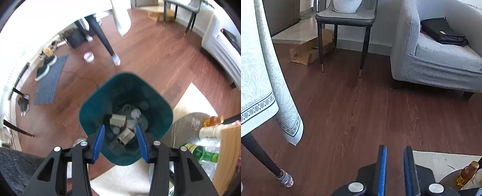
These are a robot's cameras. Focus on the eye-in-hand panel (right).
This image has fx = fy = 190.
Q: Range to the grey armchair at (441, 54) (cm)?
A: 101.9 centimetres
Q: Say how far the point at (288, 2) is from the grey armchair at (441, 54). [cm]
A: 211.6 centimetres
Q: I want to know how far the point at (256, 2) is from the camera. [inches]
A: 11.2 inches
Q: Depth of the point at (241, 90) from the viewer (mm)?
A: 300 millimetres
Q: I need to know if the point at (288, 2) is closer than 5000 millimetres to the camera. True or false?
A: True
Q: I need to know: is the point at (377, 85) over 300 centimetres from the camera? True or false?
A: False
